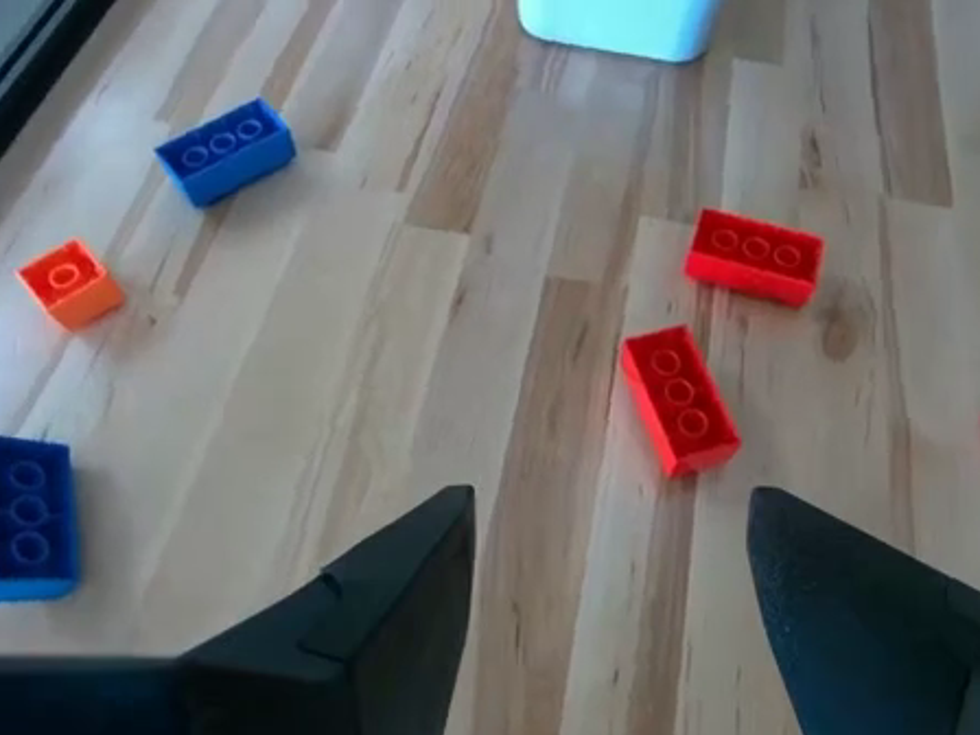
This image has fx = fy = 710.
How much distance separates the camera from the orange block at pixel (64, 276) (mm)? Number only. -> 338
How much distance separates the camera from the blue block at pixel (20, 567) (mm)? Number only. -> 271
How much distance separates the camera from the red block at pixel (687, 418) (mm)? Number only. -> 315
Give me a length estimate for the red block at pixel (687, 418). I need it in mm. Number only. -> 65
